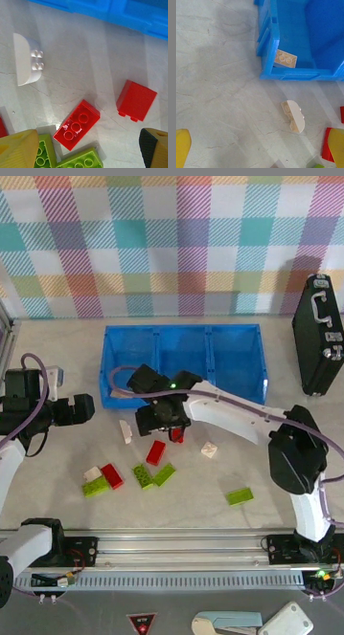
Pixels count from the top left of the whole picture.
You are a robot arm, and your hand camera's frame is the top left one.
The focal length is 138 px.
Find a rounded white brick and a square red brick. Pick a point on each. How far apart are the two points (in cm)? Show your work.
Rounded white brick: pixel (27, 59), depth ≈ 16.4 cm
Square red brick: pixel (136, 100), depth ≈ 15.7 cm
Gap across the image ≈ 13.7 cm
Depth gap = 16.4 − 15.7 = 0.7 cm
Distance = √(gap across the image² + depth gap²) = √(13.7² + 0.7²) = 13.7 cm
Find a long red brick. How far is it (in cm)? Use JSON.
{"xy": [77, 123], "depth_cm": 18.1}
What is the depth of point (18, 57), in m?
0.165
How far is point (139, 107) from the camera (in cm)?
15.8
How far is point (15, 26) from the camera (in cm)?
19.2
